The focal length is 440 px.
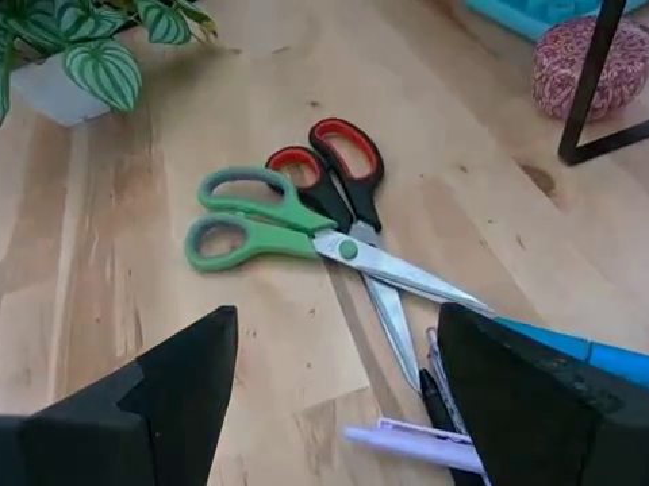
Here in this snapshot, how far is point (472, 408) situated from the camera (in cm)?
9.1

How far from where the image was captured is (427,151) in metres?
0.296

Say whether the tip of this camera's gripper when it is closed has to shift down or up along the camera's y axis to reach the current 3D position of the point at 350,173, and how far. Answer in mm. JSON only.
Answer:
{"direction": "up", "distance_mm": 64}

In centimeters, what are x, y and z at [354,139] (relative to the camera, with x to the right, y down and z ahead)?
(2.0, -7.1, 30.3)

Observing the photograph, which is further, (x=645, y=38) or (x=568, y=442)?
(x=645, y=38)

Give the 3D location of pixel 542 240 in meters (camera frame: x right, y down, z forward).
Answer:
(0.116, -0.001, 0.242)

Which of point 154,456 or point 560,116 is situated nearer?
point 154,456

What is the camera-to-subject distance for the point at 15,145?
409mm

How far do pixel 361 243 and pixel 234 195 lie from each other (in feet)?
0.354

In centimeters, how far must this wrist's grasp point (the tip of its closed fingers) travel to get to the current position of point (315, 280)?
14.5

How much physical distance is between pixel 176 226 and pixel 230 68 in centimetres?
18.7

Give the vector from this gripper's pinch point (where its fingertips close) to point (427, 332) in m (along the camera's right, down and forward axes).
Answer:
(0.048, 0.025, 0.113)

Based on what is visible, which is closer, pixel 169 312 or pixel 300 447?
pixel 300 447

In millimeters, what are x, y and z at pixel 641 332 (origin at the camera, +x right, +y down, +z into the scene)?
(143, 41, 206)

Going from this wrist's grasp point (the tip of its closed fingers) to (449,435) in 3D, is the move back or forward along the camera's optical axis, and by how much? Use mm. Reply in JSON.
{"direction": "forward", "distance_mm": 79}

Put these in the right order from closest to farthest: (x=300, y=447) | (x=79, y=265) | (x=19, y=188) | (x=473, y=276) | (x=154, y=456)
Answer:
(x=154, y=456) → (x=300, y=447) → (x=473, y=276) → (x=79, y=265) → (x=19, y=188)

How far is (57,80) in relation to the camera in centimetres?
35.4

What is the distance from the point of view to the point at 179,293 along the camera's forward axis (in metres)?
0.267

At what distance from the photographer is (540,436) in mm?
71

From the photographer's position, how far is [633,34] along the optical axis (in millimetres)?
262

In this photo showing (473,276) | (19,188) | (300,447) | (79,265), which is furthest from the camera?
(19,188)

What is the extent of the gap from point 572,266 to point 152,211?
26.9 cm

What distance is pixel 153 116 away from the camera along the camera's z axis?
0.388m

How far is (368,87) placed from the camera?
0.349 metres

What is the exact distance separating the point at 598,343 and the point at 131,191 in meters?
0.313

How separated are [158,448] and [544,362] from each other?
6.2 cm

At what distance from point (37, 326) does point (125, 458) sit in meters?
0.280
